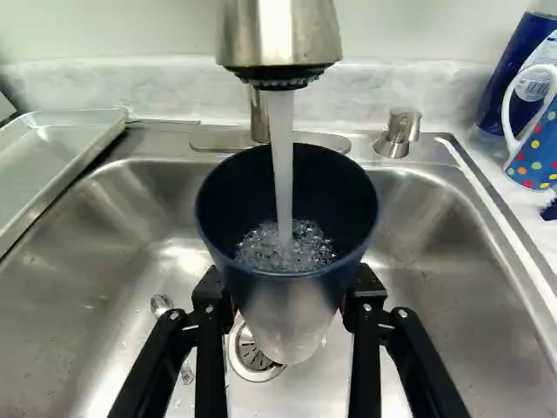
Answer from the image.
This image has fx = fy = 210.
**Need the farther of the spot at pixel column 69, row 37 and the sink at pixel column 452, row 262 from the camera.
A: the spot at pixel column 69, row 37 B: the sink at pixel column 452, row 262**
A

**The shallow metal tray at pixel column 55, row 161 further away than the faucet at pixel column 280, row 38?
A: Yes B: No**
A

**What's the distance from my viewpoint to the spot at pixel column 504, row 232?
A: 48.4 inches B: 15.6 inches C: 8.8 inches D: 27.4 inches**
C

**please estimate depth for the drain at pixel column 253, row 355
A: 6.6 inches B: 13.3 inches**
B

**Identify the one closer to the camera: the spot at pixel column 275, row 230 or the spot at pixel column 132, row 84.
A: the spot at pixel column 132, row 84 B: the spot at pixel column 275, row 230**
B

